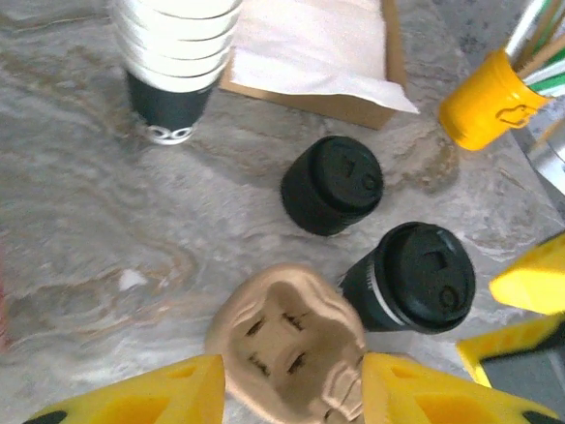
Question: The black lid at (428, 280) sits toward which compass direction, east or west, if this photo was taken with the camera level and looking south? Return JSON.
Answer: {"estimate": "west"}

Question: If the black lid and the brown pulp cup carrier swapped places, on which side of the black lid would the brown pulp cup carrier then be in the image, right or left? Return JSON.
Answer: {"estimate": "right"}

